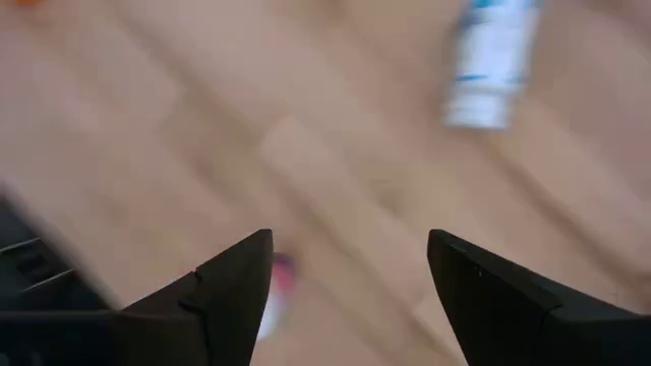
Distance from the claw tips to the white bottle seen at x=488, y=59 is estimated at 0.163 m.
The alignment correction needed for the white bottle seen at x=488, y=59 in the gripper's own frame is 0.092 m to the right and 0.057 m up.
